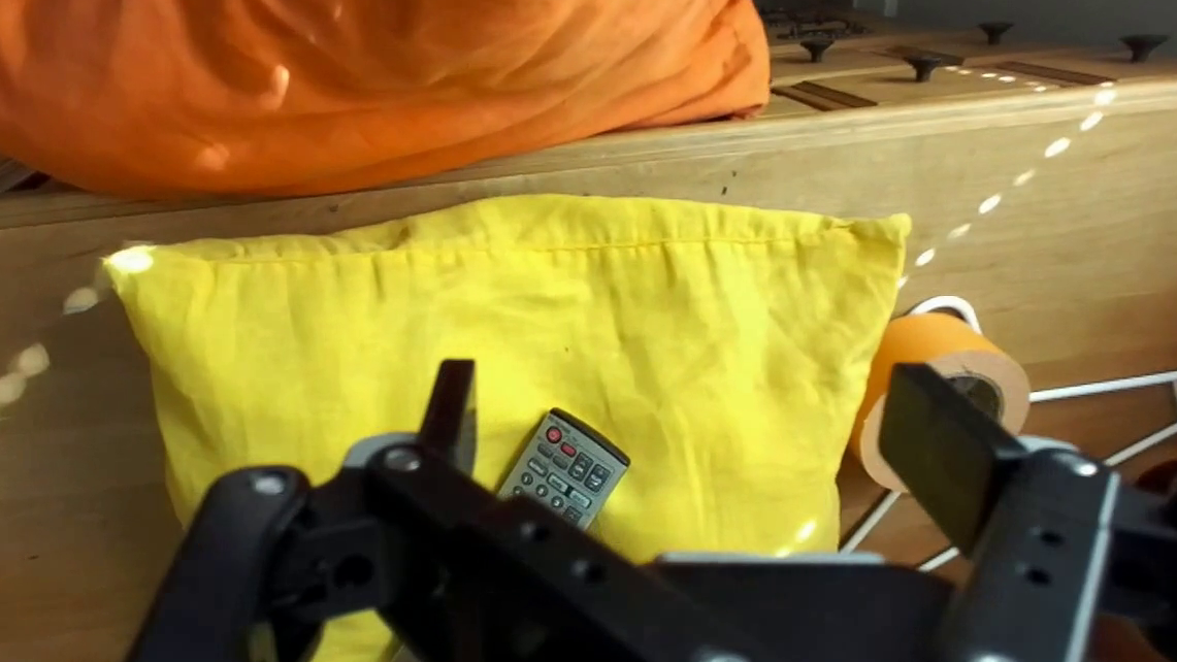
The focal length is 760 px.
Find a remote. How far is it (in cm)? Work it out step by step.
Location: (563, 470)
Edge pixels: (524, 448), (605, 500)
Apparent size = √((605 − 524)² + (500 − 448)²) = 96 px
Physical size ≈ 5.1 cm
Distance = focal length × physical size / apparent size = 760 × 5.1 / 96 = 40.4 cm
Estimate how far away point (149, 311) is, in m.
0.34
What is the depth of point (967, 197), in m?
0.49
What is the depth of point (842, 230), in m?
0.46
